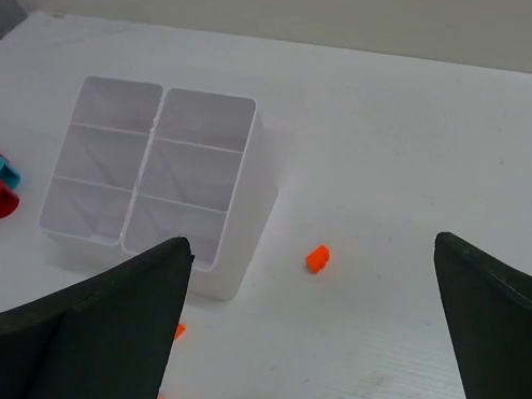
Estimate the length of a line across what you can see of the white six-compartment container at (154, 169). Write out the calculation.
Actual size ≈ 21.4 cm
Opposite edges: (63, 147), (270, 209)
Size in the image = sqrt((270 - 63)^2 + (209 - 147)^2) = 216 px
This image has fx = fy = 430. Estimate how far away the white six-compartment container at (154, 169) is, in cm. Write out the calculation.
Depth = focal length * actual size / size in the image = 430 * 21.4 / 216 = 42.6 cm
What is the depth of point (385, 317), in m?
0.394
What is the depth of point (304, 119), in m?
0.555
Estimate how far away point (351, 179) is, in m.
0.492
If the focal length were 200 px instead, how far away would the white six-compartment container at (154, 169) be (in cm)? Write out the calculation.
Depth = focal length * actual size / size in the image = 200 * 21.4 / 216 = 19.8 cm
